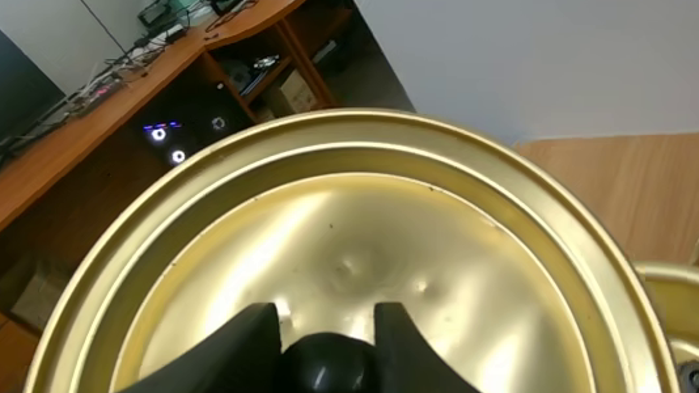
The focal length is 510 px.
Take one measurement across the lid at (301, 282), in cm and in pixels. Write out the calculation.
Actual size ≈ 15.8 cm
Edge pixels: (90, 254), (661, 330)
Size in the image = √((661 - 90)² + (330 - 254)²) = 576 px
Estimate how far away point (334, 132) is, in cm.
16.6
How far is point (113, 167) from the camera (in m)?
2.37
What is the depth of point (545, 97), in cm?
57.3
